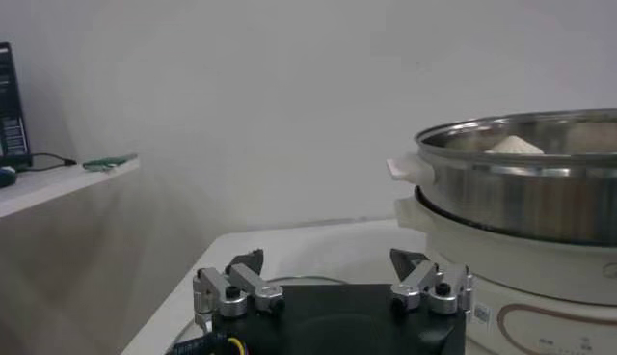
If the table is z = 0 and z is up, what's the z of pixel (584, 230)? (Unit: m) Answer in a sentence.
It's 0.17m up.
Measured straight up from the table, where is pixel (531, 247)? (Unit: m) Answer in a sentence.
Its height is 0.14m.
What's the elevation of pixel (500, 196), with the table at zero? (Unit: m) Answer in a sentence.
It's 0.19m up.
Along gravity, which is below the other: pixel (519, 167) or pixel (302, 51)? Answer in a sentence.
Pixel (519, 167) is lower.
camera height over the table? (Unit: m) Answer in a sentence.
The camera is at 0.30m.
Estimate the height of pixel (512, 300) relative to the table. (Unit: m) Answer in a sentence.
It's 0.08m up.
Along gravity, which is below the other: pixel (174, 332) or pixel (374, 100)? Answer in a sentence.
It's pixel (174, 332).
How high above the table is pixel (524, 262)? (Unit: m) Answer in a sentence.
It's 0.13m up.
